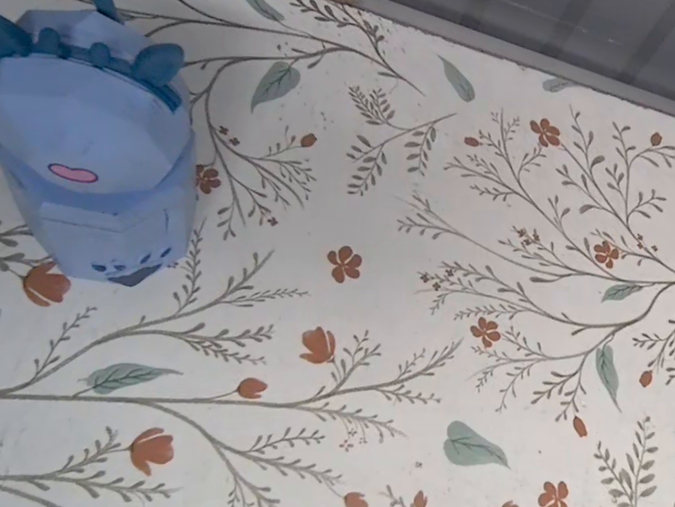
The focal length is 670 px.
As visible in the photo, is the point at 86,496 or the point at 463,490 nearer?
the point at 86,496

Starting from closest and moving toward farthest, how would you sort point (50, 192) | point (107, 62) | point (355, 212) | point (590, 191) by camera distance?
1. point (107, 62)
2. point (50, 192)
3. point (355, 212)
4. point (590, 191)

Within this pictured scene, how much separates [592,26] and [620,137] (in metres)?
0.069

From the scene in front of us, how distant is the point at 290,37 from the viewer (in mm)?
362

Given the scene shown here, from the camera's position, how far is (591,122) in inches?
15.03

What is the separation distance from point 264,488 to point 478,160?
18.7cm

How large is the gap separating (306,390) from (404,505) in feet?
0.201

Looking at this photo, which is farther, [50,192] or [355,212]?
[355,212]

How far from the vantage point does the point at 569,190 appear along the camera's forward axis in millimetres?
359

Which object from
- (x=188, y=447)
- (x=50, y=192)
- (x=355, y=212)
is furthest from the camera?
(x=355, y=212)

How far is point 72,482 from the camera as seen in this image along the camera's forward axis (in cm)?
26.5

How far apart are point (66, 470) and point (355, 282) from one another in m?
0.129

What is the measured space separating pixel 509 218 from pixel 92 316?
193 millimetres

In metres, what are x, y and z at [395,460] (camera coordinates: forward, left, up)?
(0.285, -0.026, -0.083)

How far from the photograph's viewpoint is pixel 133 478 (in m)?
0.269

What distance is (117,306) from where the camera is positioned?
11.56 inches

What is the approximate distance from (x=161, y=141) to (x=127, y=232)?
0.133 ft

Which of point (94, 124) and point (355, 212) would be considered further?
point (355, 212)

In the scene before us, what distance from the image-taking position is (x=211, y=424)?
0.280 meters

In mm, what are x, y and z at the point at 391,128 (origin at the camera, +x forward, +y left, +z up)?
(353, -31, 60)

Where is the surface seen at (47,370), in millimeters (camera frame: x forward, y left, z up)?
(280, 102, -42)

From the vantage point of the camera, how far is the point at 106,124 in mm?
223

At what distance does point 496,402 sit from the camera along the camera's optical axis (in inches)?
11.92
